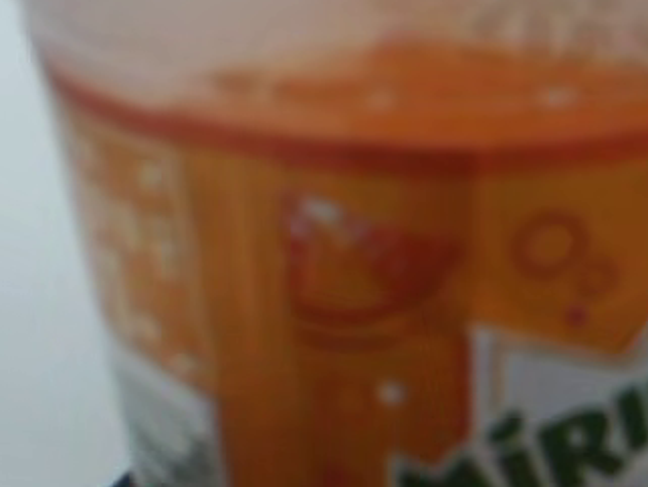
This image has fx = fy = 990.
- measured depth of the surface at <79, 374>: 11.4 in.
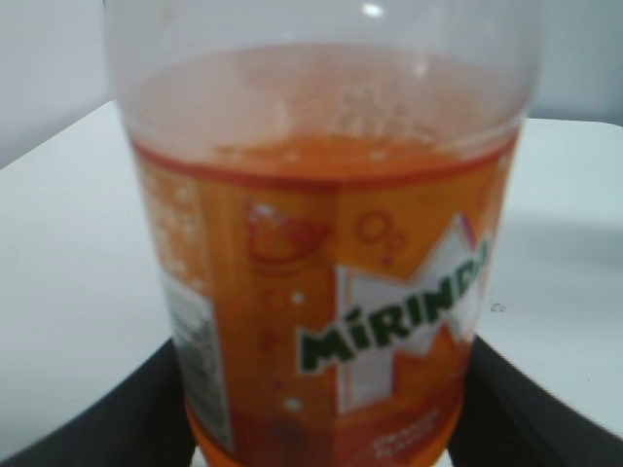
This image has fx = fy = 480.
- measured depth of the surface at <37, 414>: 8.3 in.
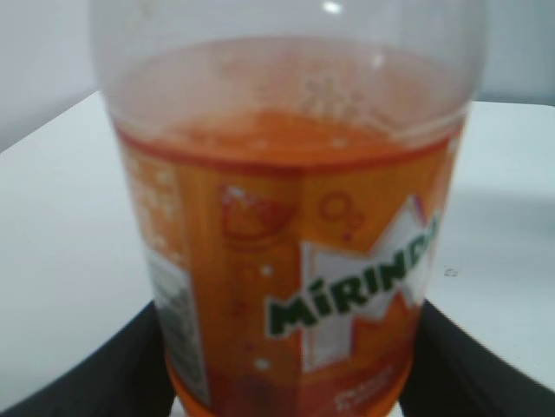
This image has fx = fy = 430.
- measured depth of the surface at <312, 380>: 3.0 in.
